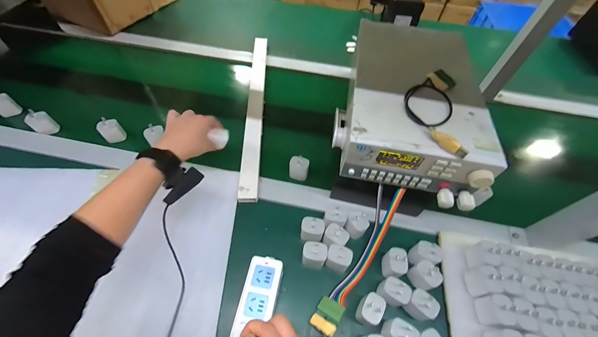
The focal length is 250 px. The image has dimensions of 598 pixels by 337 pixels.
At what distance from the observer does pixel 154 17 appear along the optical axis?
946mm

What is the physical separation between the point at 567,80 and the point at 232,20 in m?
1.308

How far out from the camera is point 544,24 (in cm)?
57.0

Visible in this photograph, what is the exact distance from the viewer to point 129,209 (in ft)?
1.157

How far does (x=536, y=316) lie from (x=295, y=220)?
0.387 metres

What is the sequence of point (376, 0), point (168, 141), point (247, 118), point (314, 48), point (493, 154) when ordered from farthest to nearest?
point (314, 48)
point (376, 0)
point (247, 118)
point (168, 141)
point (493, 154)

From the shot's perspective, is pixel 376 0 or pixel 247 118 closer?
pixel 247 118

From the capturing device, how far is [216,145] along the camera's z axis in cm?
50.2

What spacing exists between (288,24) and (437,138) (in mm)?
1086

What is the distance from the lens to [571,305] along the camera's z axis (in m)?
0.377

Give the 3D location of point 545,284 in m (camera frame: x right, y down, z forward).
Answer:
(0.377, 0.178, 0.389)

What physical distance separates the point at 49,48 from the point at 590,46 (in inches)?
71.39

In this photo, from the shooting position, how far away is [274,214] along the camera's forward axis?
0.500m

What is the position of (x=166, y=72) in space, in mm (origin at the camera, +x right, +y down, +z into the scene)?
(-527, -384, 1016)

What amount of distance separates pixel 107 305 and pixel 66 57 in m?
0.887

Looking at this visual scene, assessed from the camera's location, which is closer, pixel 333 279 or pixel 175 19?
pixel 333 279

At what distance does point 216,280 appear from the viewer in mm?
437

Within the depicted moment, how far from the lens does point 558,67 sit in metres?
0.941

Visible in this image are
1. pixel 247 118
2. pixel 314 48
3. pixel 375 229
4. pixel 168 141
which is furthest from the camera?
pixel 314 48

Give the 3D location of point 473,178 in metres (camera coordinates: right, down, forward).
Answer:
(0.247, 0.014, 0.361)

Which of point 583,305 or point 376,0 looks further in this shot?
point 376,0

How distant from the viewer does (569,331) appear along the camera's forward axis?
0.355m

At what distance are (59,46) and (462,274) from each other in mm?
1283
